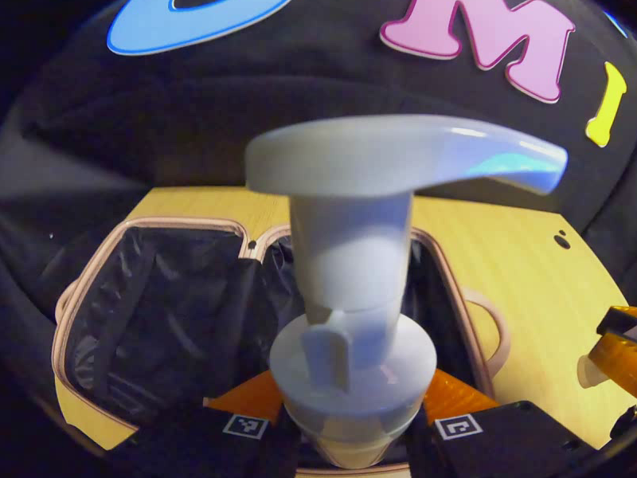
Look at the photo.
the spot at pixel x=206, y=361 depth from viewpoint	0.194 meters
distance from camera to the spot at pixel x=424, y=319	0.274 meters
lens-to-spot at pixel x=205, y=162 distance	0.411 meters
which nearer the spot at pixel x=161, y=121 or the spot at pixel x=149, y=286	the spot at pixel x=149, y=286
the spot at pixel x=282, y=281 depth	0.329 meters
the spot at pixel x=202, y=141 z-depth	0.363 meters
